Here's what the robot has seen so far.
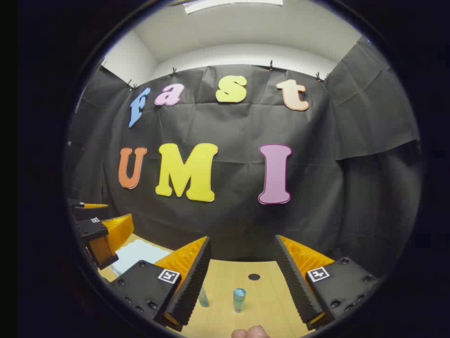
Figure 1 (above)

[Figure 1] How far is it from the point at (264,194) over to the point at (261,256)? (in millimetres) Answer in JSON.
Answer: {"result_mm": 417}
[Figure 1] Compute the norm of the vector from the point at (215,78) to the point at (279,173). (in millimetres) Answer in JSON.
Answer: {"result_mm": 877}
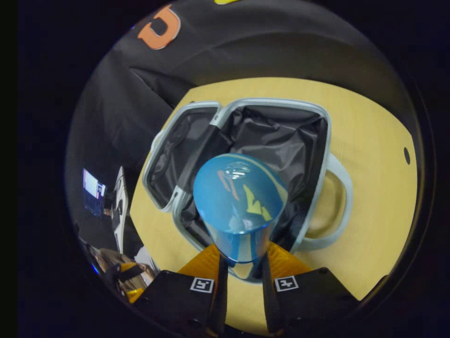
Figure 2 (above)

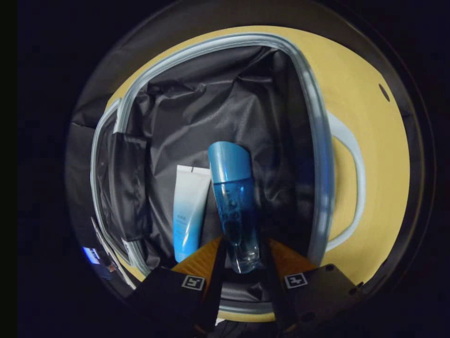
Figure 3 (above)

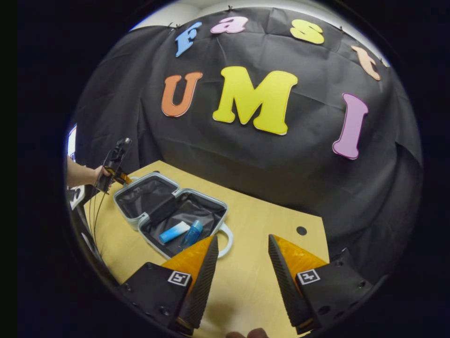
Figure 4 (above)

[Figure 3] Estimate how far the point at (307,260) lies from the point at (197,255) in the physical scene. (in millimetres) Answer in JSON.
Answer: {"result_mm": 81}
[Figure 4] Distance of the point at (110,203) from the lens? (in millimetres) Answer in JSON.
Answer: {"result_mm": 513}
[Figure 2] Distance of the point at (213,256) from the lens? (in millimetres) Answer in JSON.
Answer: {"result_mm": 103}
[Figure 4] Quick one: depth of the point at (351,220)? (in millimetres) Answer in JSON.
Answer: {"result_mm": 605}
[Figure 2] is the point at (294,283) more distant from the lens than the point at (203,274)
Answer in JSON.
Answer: {"result": false}
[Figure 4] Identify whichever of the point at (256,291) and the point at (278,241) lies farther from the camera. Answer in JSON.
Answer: {"result": "point at (256,291)"}
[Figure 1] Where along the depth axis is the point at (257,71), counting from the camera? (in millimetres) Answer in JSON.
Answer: {"result_mm": 931}
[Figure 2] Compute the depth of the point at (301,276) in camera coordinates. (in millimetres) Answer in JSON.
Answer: {"result_mm": 62}
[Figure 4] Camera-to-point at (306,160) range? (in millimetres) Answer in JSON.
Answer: {"result_mm": 625}
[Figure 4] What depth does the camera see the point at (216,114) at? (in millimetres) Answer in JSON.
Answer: {"result_mm": 716}
